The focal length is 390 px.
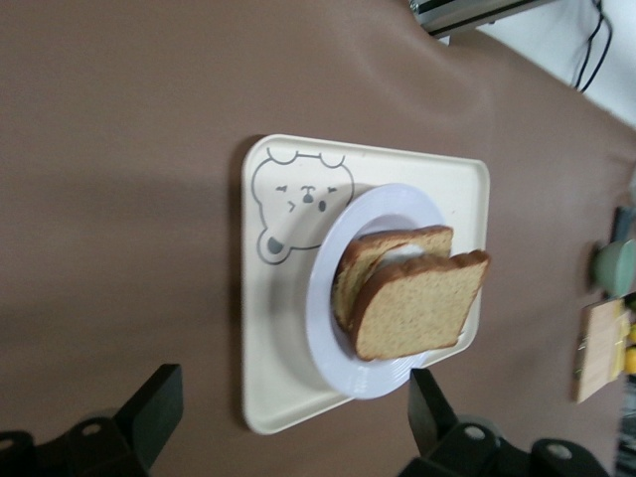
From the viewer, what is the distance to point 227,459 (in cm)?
33.6

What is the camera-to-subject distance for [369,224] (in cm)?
38.8

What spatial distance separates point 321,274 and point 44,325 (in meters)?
0.203

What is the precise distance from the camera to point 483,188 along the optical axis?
537 mm

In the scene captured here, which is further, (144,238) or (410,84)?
(410,84)

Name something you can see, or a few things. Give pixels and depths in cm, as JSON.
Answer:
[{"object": "tray", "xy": [288, 367], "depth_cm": 36.8}, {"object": "plate", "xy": [327, 328], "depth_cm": 35.6}]

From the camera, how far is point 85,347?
0.847ft

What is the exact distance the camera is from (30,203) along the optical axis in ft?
0.757

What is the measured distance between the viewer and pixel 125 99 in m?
0.257

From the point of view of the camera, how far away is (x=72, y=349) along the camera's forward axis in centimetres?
25.3

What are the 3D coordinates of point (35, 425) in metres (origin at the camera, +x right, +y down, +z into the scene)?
(-0.183, 0.117, 0.245)

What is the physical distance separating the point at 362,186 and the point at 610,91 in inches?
31.02

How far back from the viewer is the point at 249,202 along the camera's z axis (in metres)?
0.321

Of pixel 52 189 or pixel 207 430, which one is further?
pixel 207 430

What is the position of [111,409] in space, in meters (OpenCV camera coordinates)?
(-0.148, 0.118, 0.270)

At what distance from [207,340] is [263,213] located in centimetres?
11.5

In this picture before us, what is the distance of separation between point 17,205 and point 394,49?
1.192ft
